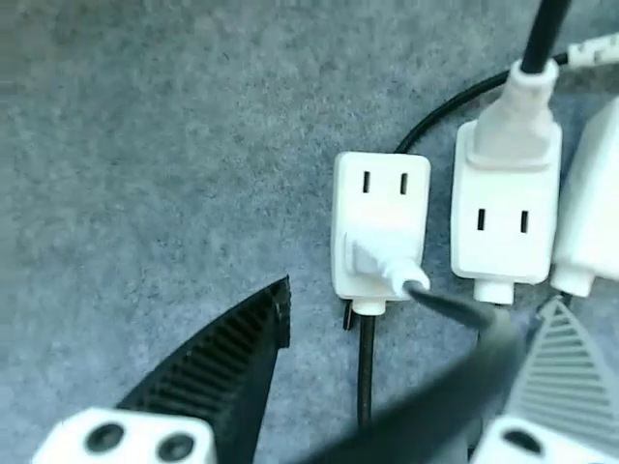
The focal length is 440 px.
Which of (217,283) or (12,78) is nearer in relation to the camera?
(217,283)

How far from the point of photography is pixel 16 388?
0.220m

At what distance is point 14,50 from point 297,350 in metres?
0.192

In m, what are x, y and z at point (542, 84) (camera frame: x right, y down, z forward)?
(0.050, -0.032, 0.094)

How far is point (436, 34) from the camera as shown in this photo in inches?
5.96

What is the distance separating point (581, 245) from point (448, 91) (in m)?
0.067

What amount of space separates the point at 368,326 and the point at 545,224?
67 mm

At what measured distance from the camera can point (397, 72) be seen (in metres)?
0.156

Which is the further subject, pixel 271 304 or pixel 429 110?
pixel 429 110

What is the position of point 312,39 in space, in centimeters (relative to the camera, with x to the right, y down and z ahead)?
(0.2, -7.2, 16.4)

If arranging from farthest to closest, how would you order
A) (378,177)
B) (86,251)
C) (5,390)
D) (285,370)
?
(5,390), (86,251), (285,370), (378,177)

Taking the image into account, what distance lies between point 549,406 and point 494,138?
68mm

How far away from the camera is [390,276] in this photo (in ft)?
0.390

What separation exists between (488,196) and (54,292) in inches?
7.67

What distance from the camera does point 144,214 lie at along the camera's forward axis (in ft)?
0.627

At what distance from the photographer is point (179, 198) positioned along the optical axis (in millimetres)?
185

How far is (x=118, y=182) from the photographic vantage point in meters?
0.194

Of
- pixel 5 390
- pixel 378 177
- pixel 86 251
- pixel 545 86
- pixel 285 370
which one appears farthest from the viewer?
pixel 5 390

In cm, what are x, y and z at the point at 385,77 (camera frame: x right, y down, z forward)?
(2.8, -5.5, 15.8)

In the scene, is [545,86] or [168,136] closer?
[545,86]

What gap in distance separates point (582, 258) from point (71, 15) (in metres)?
0.222

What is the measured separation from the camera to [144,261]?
0.193m

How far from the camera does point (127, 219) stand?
19.4 cm
